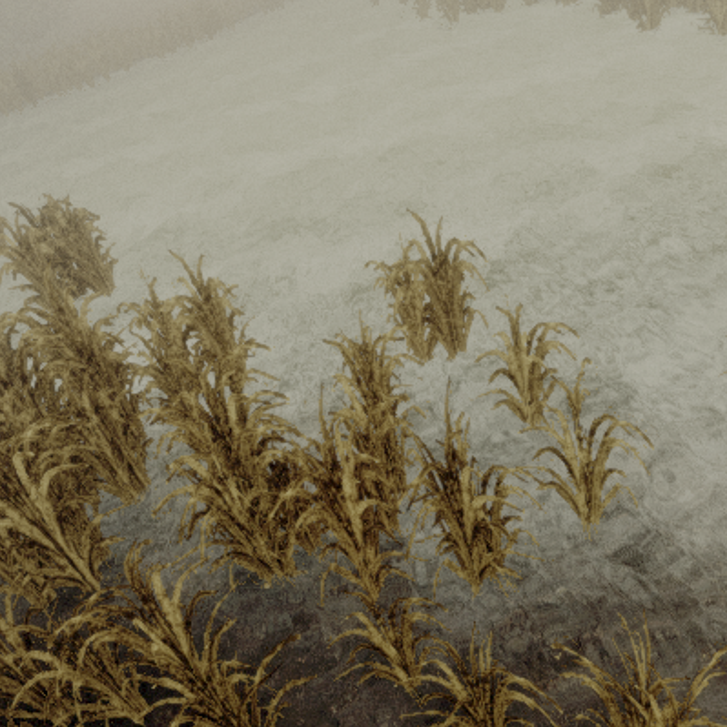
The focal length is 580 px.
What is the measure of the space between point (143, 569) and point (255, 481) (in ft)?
6.35

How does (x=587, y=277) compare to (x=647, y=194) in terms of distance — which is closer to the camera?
(x=587, y=277)

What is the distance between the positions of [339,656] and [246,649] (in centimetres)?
75

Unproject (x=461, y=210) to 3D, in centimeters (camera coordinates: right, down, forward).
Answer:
(165, -259, 940)

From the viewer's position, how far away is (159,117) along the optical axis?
1918cm

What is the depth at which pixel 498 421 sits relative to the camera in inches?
229

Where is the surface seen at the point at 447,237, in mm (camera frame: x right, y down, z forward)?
(1311, -1992, 8823)

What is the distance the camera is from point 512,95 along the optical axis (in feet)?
42.7

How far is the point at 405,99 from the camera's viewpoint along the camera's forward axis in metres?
14.7

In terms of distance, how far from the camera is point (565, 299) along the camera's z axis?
697 centimetres

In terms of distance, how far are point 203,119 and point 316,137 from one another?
5751mm

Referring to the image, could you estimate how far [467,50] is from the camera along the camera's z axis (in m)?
16.9

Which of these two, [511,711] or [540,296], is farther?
[540,296]

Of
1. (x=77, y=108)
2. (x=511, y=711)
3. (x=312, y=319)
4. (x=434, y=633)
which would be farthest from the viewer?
(x=77, y=108)

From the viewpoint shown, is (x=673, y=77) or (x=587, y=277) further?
(x=673, y=77)

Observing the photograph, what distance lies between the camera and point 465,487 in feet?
12.3

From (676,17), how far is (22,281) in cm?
1712

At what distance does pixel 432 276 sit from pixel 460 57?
13853mm

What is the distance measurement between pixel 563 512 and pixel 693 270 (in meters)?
3.78

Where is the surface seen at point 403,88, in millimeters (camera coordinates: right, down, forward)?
(1134, -7780, 15481)

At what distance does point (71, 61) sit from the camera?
85.2ft

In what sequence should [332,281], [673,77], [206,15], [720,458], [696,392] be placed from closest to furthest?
1. [720,458]
2. [696,392]
3. [332,281]
4. [673,77]
5. [206,15]

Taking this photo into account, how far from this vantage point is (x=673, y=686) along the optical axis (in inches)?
152
